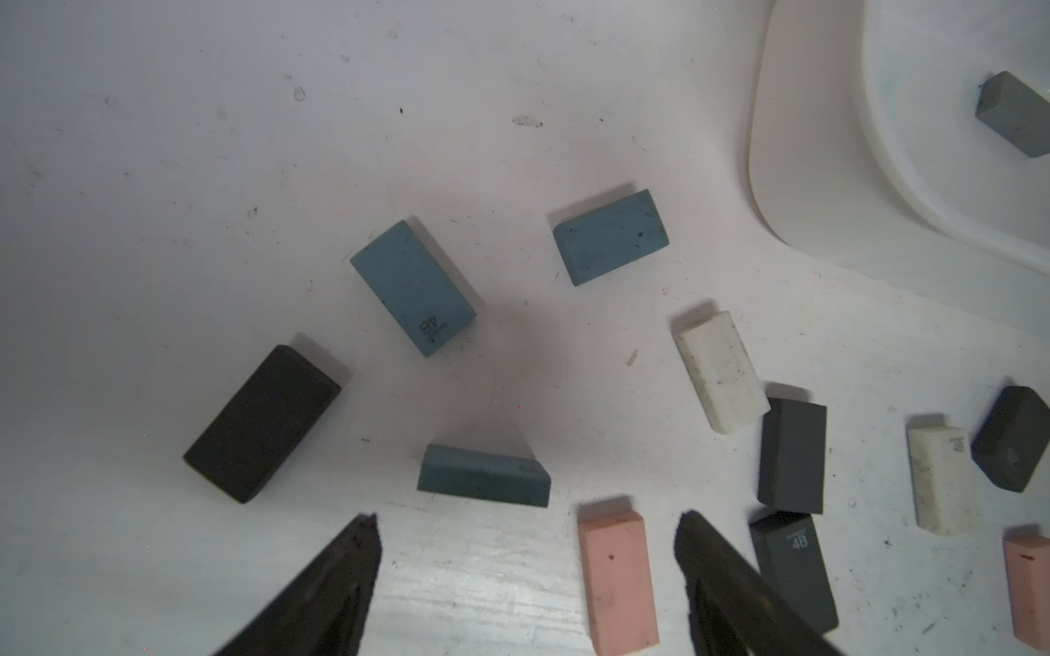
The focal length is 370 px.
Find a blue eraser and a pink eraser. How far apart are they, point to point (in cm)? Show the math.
Blue eraser: at (482, 475), depth ~ 12.1 cm
Pink eraser: at (618, 579), depth ~ 14.1 cm
Difference across the image ~ 6.7 cm
Depth difference = 14.1 - 12.1 = 2.0 cm
Total distance = sqrt(difference across the image**2 + depth difference**2) = sqrt(6.7**2 + 2.0**2) = 7.0 cm
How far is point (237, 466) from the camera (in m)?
0.12
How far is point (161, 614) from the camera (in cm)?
12.2
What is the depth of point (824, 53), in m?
0.13
